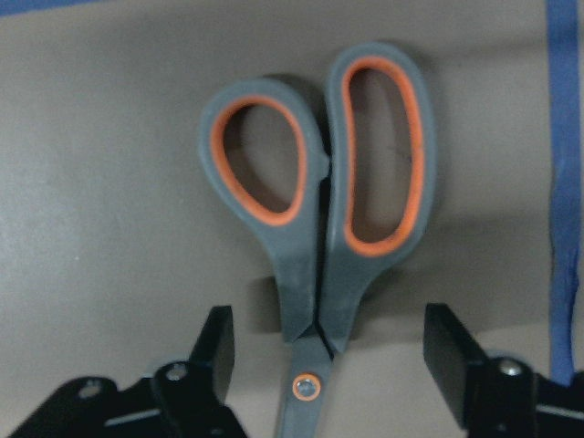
[request] depth from camera for point (167, 303)
[centimeters]
[reply] roughly 16.7 centimetres
[request] Give me the depth of the scissors seen at (320, 228). [centimeters]
[reply] roughly 16.4 centimetres
[request] What's the straight distance from point (521, 170) over to the scissors seen at (320, 228)? [centimeters]
[reply] roughly 7.6 centimetres
